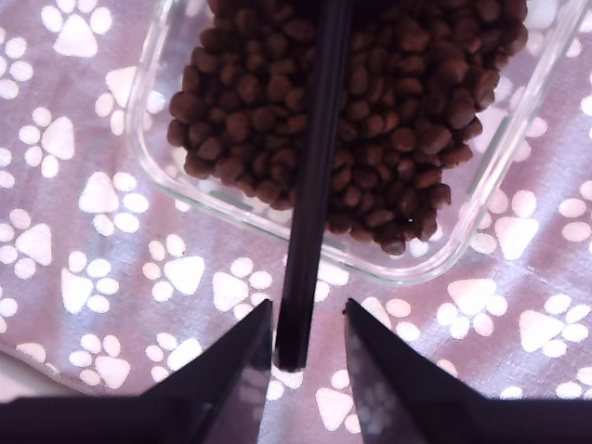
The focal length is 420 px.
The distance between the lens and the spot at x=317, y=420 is twenty-two centimetres.
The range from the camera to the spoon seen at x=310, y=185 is twelve centimetres.
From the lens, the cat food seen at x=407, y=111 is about fourteen centimetres away.
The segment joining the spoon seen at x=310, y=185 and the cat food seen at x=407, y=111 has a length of five centimetres.
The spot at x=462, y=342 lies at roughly twenty centimetres from the camera.
